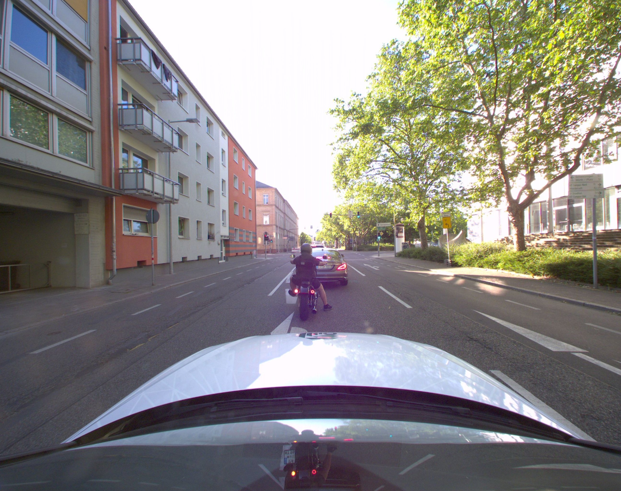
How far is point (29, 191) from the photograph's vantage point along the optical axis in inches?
293

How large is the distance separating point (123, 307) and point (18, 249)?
694 cm

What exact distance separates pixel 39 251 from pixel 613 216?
3492 centimetres

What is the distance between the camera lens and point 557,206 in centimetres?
2125

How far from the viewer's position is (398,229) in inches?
1254

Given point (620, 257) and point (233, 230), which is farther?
point (233, 230)

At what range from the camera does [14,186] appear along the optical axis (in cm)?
690

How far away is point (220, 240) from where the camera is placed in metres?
20.1

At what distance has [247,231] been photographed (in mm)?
28087

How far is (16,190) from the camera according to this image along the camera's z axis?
716 cm

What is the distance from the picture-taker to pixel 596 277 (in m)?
7.41

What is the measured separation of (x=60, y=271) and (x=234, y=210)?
16.5 m

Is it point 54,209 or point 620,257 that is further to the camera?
point 54,209

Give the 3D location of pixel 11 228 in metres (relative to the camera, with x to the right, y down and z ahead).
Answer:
(-11.86, -0.62, 9.10)

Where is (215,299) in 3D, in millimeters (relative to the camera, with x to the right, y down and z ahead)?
(-3057, 1677, 7165)

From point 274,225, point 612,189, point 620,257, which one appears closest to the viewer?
point 620,257

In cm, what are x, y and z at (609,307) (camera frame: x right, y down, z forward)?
(683, 144, 538)

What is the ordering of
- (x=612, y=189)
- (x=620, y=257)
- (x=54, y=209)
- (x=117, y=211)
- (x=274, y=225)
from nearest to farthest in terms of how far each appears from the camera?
(x=620, y=257) < (x=54, y=209) < (x=117, y=211) < (x=612, y=189) < (x=274, y=225)

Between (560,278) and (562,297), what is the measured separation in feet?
9.48

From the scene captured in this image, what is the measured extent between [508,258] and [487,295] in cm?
553

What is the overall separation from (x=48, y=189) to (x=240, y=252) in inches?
705

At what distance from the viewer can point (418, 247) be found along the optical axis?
2363cm
